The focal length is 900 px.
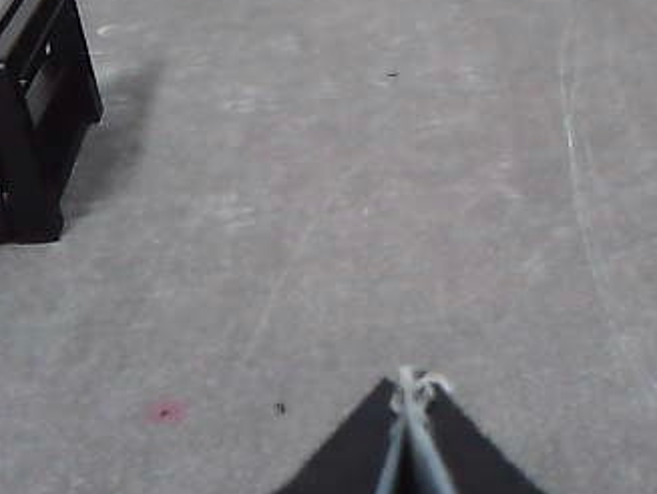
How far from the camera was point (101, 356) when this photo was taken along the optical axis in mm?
319

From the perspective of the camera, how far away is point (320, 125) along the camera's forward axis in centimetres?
44.7

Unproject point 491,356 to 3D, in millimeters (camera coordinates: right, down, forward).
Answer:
(55, 37, 301)

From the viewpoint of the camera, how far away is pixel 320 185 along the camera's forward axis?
0.399 m

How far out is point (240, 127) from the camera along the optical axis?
1.480 feet

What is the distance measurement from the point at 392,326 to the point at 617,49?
266mm

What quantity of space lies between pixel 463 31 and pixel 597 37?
7.9 cm

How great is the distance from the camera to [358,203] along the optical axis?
1.261 ft

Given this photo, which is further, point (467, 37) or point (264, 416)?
point (467, 37)

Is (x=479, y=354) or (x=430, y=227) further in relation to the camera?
(x=430, y=227)

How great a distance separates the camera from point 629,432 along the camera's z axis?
0.268 meters

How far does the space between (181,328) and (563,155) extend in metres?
0.189

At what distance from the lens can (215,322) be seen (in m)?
0.328

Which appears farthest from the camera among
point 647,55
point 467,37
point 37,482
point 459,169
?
point 467,37

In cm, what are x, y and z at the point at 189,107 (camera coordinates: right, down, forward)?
(-7.1, -7.2, 47.3)

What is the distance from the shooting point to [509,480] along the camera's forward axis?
3.79 inches

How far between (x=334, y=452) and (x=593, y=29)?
0.474 m

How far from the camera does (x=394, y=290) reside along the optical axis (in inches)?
13.17

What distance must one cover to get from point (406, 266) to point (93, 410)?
0.402 ft

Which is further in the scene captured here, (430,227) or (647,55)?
(647,55)

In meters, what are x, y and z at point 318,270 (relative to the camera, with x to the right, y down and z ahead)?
(-0.004, 0.009, 0.349)

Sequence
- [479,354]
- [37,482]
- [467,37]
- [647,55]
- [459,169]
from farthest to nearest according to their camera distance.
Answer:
[467,37], [647,55], [459,169], [479,354], [37,482]

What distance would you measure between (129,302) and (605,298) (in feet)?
0.571
